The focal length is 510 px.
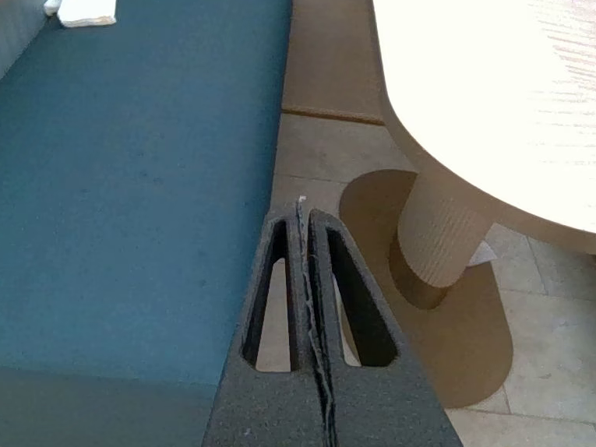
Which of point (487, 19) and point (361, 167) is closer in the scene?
point (487, 19)

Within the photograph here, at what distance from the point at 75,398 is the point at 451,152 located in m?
0.517

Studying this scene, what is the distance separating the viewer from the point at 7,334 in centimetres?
56.5

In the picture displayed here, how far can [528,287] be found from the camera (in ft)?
4.315

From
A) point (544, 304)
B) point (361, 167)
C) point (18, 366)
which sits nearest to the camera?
point (18, 366)

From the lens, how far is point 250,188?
785 millimetres

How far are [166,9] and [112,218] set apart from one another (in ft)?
2.181

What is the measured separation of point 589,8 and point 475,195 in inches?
16.29

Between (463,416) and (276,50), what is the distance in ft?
2.817

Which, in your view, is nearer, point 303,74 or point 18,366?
point 18,366

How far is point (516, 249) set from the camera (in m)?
1.398

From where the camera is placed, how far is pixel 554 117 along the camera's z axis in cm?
46.7

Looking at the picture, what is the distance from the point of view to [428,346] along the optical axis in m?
1.133

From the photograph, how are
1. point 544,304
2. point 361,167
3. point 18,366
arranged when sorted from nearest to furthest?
point 18,366
point 544,304
point 361,167

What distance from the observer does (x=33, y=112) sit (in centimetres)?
84.6

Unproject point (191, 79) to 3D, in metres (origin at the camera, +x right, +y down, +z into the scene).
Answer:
(-0.207, -0.275, 0.969)

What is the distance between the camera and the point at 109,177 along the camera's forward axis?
757 millimetres

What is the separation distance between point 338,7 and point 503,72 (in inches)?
43.26

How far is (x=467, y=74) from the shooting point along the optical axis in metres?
0.500

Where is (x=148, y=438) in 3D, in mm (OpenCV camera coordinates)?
(-211, 301, 687)

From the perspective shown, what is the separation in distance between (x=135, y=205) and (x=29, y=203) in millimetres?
152

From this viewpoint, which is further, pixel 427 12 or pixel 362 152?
pixel 362 152

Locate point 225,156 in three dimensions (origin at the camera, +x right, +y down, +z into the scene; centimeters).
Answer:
(-12.0, -10.8, 82.4)
